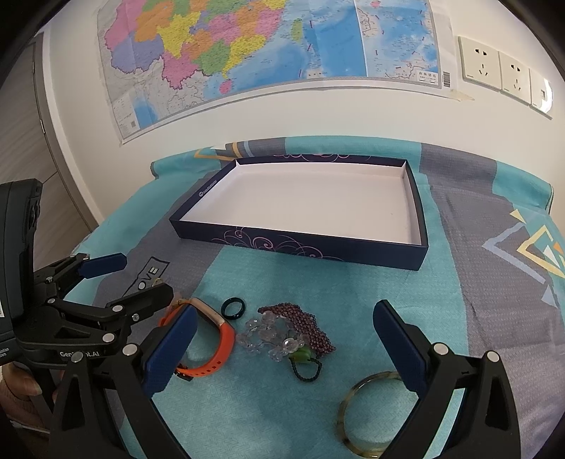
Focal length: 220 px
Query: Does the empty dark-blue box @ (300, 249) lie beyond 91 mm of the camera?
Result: Yep
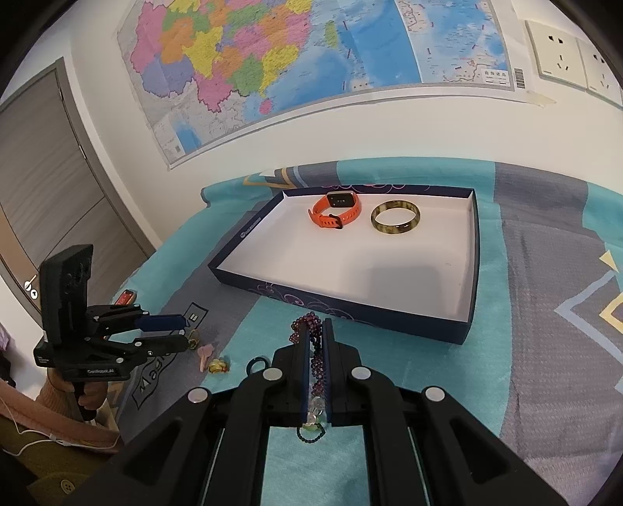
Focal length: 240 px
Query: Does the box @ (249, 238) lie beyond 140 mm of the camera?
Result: Yep
